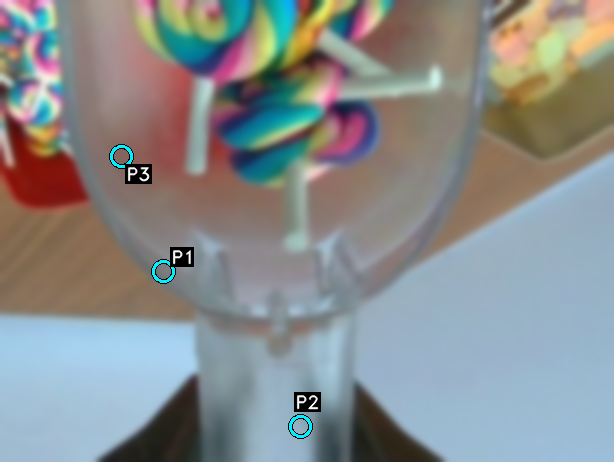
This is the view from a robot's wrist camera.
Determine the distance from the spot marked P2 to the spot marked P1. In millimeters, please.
About 32 mm, straight-line.
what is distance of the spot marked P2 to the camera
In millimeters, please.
105 mm.
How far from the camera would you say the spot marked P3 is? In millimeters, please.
Roughly 96 mm.
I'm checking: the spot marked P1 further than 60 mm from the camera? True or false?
true
